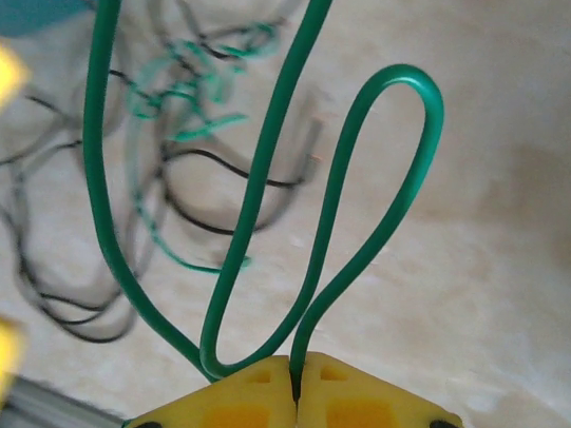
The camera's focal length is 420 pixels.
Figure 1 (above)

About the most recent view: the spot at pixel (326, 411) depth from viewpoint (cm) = 7
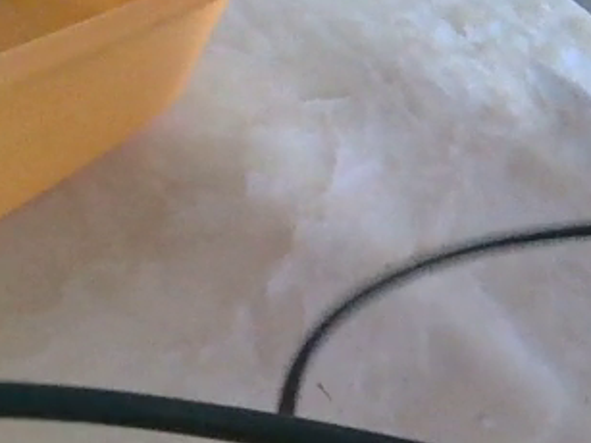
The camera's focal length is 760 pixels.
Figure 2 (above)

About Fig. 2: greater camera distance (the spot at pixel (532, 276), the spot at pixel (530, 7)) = spot at pixel (530, 7)
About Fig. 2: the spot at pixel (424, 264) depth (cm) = 23
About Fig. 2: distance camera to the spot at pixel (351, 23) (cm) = 31
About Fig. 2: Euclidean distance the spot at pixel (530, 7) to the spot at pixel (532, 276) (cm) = 19
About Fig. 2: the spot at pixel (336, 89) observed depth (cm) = 28
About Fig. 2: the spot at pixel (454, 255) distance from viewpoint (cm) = 24
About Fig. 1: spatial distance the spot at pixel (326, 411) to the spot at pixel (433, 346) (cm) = 15
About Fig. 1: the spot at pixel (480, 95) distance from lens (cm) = 18
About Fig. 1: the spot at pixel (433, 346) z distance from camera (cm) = 20
